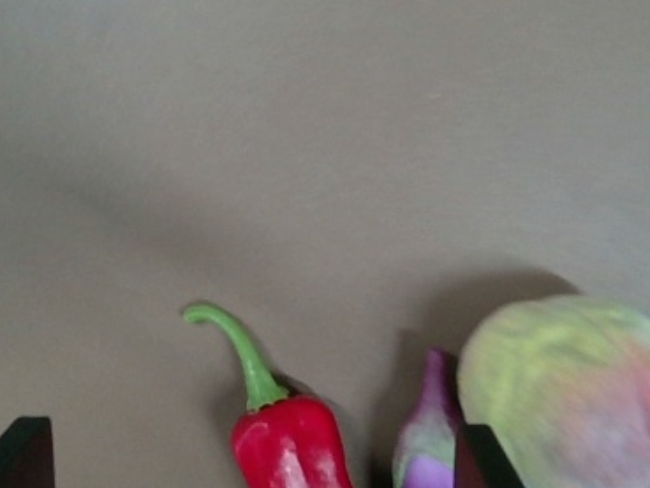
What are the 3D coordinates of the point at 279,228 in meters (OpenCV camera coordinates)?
(-0.019, -0.007, 0.280)

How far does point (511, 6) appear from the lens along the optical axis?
0.268 metres

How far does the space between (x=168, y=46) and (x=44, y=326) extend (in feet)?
0.419

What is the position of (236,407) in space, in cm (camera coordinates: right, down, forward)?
(-3.8, 6.9, 29.2)

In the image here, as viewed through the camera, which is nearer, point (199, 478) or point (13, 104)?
point (13, 104)

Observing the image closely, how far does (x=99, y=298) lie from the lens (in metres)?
0.283

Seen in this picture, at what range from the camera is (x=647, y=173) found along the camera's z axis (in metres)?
0.280

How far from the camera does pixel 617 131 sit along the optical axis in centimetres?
27.7

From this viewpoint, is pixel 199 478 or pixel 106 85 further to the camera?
pixel 199 478

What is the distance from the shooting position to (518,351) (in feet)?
0.779

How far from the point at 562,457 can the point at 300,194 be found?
0.441 feet

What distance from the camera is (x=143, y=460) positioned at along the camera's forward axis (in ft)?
0.967

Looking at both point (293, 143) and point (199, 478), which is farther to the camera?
point (199, 478)

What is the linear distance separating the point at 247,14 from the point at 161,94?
0.047 meters

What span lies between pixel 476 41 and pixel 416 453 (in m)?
0.163

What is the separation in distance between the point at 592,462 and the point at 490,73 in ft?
0.483

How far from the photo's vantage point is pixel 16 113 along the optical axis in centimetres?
27.1

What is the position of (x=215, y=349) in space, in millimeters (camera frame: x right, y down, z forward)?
(-46, 44, 288)

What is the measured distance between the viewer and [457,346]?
290mm

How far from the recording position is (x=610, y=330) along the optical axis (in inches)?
9.22

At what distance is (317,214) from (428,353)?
0.071 metres
